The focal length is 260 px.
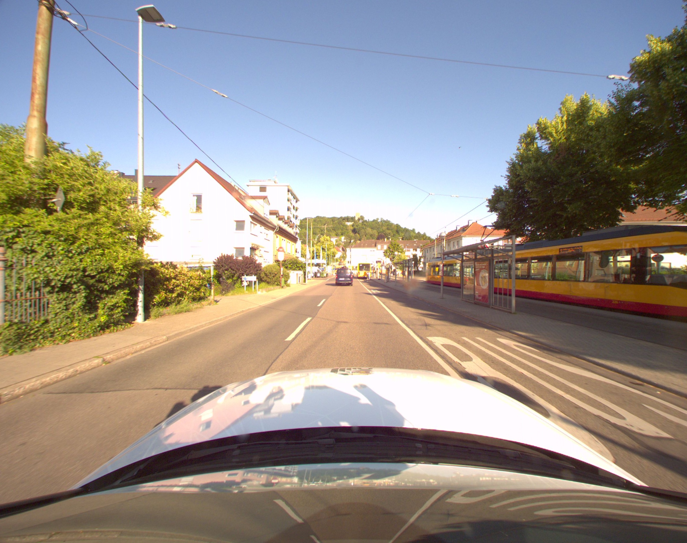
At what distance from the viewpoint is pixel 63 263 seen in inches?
209

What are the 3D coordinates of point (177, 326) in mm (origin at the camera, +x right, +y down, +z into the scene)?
(-4817, 1568, 7233)

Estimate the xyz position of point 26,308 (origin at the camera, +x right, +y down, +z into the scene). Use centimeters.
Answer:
(-648, 77, 518)

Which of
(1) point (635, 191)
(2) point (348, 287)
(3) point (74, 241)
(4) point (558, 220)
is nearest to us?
(3) point (74, 241)

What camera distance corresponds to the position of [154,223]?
6.84 m

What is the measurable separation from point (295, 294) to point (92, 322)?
41.8ft

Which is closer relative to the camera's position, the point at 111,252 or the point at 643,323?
the point at 111,252

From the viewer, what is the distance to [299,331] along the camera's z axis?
676 cm

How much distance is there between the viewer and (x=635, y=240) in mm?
9356

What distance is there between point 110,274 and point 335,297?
1103 centimetres

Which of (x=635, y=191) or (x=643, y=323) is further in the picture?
(x=635, y=191)

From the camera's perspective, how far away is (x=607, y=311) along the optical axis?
9.65 meters

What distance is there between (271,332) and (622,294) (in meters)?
12.7

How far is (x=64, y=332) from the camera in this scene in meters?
5.34

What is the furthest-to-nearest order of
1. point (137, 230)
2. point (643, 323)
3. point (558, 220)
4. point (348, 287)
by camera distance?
point (348, 287)
point (558, 220)
point (643, 323)
point (137, 230)

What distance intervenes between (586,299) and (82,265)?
17.0 metres

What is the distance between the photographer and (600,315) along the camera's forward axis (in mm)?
9006

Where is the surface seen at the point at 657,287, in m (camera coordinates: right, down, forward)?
(10.45, 0.59, 8.68)

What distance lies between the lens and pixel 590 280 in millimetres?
11782

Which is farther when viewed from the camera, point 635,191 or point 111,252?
point 635,191

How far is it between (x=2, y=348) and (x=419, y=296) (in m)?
15.7

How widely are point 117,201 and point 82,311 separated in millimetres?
2752

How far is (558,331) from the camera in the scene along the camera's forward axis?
6426 millimetres
